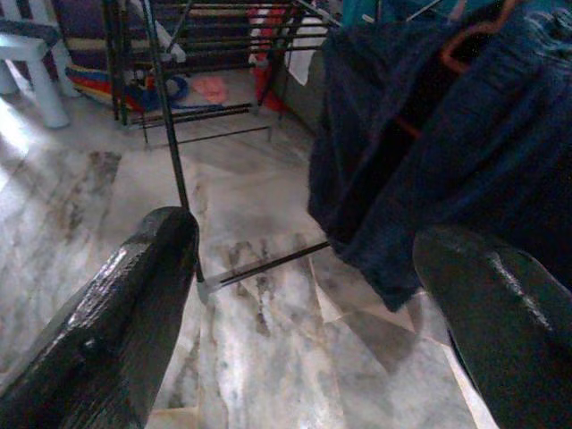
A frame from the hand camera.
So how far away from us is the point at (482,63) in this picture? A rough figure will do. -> 0.25m
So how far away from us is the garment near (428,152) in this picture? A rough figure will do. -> 0.29m
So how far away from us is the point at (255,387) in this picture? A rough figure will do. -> 0.75m
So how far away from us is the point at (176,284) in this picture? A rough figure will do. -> 0.08m
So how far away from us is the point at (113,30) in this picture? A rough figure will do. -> 0.90m
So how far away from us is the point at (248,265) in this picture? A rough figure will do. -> 0.97m
